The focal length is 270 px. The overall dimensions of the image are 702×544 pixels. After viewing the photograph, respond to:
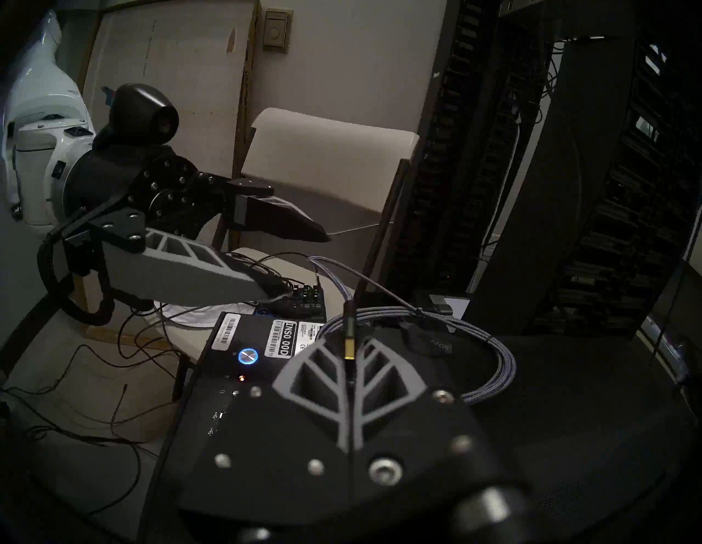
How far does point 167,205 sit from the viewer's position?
0.530 ft

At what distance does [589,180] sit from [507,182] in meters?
0.758

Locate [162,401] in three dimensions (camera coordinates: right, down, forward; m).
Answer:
(-0.601, 0.442, 0.769)

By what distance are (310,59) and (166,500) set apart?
106.3 centimetres

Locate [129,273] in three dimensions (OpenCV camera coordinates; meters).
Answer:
(-0.096, 0.004, 0.106)

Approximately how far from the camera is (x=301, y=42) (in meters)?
0.771

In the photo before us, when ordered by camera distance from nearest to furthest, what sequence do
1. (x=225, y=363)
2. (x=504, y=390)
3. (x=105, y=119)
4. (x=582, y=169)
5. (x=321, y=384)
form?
(x=321, y=384) < (x=225, y=363) < (x=504, y=390) < (x=582, y=169) < (x=105, y=119)

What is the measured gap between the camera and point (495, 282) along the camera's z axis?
421 mm

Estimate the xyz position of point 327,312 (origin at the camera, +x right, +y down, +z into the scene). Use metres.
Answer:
(-0.046, 0.110, 0.622)

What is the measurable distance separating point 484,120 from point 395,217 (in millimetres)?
439

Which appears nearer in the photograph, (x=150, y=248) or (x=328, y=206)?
(x=150, y=248)

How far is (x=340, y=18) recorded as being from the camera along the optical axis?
0.741m

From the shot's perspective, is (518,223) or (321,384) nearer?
(321,384)

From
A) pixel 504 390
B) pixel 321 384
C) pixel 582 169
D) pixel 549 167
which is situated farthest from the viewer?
pixel 549 167

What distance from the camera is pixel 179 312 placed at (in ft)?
1.739

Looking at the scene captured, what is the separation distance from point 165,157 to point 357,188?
57.7 cm

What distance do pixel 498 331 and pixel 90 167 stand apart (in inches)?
19.99

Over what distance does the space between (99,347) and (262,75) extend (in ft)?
3.827

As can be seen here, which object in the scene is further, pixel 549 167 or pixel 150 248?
pixel 549 167

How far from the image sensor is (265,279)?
12.5cm

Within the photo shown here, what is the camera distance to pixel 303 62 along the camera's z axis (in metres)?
0.805

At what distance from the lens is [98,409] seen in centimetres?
66.8

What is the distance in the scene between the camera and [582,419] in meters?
0.224
